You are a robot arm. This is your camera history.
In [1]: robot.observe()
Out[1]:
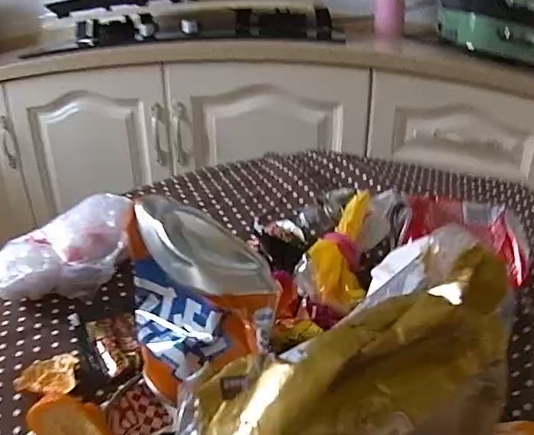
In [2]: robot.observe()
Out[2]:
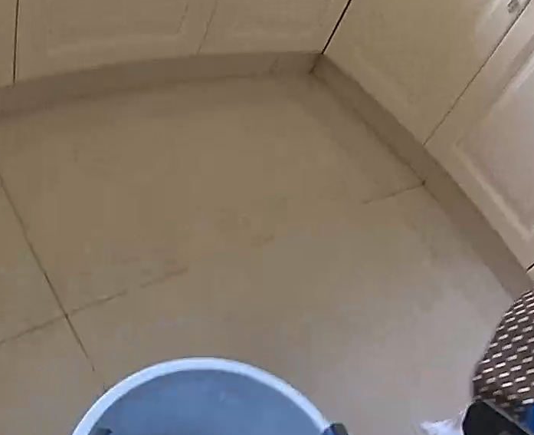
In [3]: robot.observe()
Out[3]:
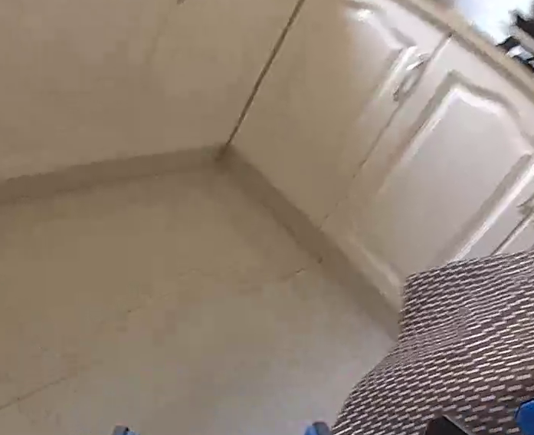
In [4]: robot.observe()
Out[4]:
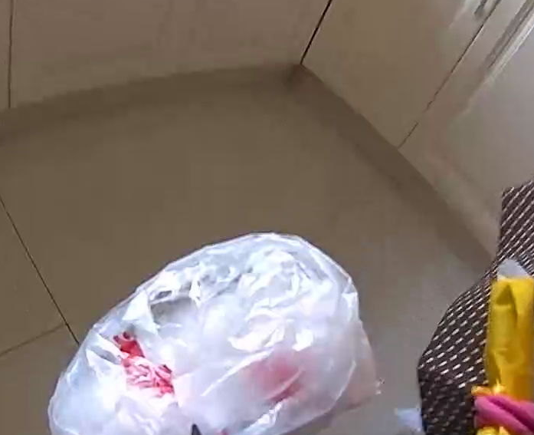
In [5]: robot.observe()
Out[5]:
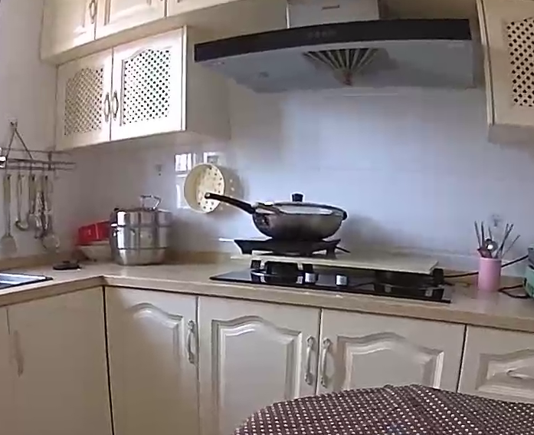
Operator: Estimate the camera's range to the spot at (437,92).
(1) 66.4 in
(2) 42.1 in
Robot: 1
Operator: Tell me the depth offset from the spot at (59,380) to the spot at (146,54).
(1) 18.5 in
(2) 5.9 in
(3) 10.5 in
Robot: 1
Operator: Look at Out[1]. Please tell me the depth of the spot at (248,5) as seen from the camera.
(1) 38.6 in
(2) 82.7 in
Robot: 1
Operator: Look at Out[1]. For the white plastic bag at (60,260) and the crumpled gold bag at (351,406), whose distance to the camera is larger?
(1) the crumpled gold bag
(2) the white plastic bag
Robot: 2
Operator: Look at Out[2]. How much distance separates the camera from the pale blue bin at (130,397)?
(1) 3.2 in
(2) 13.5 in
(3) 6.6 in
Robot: 2
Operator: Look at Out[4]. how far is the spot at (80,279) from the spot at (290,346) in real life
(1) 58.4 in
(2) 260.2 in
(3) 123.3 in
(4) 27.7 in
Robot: 4
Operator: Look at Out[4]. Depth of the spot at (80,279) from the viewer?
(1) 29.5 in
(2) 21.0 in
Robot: 1
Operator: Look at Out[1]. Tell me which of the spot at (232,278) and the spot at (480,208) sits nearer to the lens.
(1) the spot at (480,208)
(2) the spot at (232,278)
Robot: 2
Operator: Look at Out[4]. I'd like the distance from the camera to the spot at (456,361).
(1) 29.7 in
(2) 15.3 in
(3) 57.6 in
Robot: 2
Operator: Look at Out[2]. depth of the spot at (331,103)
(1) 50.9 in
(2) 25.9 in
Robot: 1
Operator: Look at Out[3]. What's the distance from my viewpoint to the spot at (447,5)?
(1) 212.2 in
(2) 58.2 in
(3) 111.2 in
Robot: 2
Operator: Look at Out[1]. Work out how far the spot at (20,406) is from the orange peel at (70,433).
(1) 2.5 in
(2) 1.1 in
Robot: 1
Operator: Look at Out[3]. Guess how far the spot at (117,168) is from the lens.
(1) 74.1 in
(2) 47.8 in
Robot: 2
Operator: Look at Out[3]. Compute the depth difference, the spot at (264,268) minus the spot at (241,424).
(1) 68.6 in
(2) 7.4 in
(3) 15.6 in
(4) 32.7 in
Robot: 3
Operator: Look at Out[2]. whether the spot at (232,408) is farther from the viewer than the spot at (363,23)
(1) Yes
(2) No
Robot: 2
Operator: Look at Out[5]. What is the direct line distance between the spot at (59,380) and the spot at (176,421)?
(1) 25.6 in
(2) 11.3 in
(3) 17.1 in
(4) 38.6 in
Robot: 3
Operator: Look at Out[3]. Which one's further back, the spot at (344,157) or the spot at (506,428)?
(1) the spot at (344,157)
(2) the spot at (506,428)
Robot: 1
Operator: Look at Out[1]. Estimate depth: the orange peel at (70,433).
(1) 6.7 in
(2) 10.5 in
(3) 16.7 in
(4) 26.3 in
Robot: 1
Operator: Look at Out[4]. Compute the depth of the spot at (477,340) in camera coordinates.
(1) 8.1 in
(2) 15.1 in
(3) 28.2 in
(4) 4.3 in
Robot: 2
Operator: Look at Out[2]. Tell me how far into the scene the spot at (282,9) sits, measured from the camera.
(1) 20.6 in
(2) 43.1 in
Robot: 2
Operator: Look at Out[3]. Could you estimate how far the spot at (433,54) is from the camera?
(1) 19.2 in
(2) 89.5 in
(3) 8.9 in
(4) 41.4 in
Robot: 4
